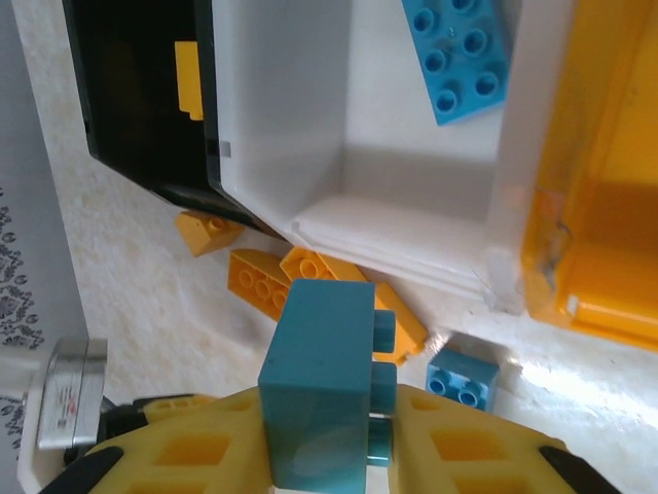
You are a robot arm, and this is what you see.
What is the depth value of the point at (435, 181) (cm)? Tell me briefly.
19.7 centimeters from the camera.
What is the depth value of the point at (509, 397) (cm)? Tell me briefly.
20.8 centimeters from the camera.
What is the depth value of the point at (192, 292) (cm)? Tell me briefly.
36.4 centimeters from the camera.
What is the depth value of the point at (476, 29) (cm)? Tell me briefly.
14.9 centimeters from the camera.
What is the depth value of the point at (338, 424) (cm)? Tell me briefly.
7.4 centimeters from the camera.
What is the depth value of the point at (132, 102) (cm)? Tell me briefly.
25.3 centimeters from the camera.
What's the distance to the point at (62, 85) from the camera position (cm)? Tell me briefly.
40.5 centimeters or so.
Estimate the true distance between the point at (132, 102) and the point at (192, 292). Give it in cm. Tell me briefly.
Just about 17.2 centimeters.
